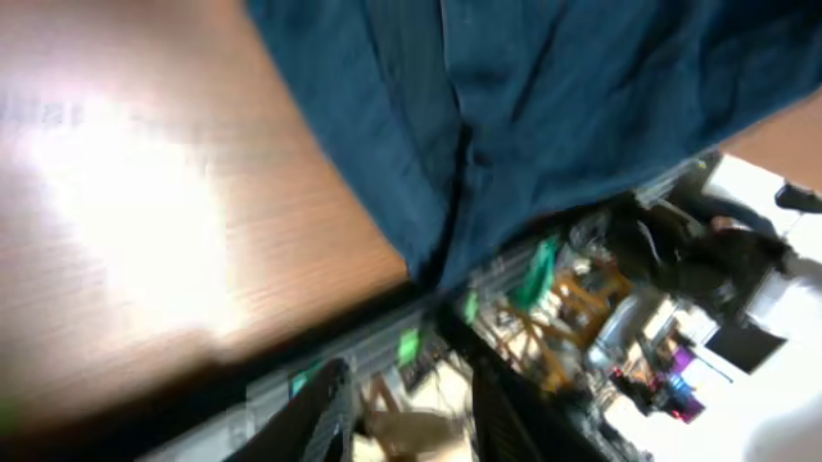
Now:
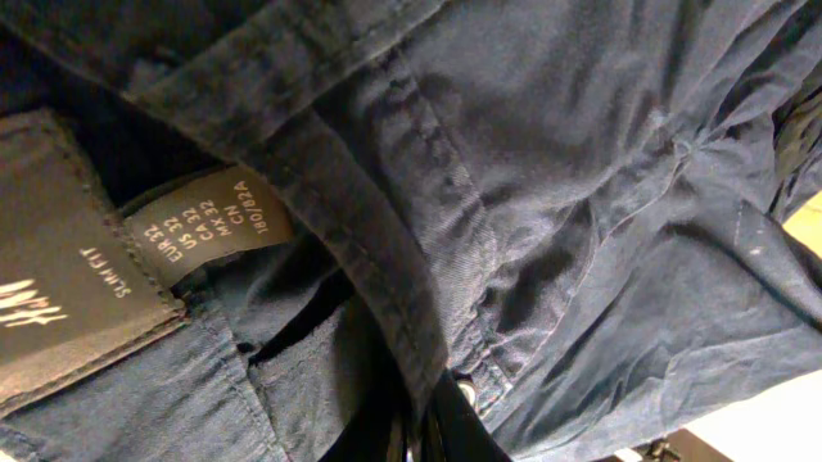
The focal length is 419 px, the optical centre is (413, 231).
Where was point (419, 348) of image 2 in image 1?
moved
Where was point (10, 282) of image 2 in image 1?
out of view
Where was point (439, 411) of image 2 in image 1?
on the gripper
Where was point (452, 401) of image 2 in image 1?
on the gripper
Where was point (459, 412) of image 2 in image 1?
on the gripper
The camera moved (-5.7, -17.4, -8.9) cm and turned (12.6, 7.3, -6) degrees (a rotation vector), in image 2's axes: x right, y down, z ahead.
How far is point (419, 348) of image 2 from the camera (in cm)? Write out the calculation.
Match in image 1: it moved, so can't triangulate
Depth by eye ~ 9.0 cm
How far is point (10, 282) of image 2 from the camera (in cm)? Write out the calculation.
Match in image 1: out of view, so can't triangulate
Depth by eye ~ 6.8 cm
